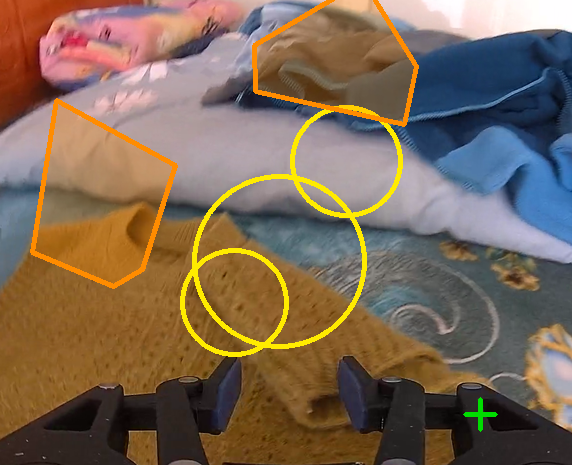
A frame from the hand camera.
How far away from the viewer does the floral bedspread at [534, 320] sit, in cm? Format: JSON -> {"result_cm": 21.3}
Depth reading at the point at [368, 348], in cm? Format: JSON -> {"result_cm": 14.8}
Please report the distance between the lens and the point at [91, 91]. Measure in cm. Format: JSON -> {"result_cm": 58.3}
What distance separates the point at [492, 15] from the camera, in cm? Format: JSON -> {"result_cm": 116.5}
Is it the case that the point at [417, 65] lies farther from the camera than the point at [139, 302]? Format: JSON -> {"result": true}
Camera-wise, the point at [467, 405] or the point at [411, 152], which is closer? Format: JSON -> {"result": "point at [467, 405]"}
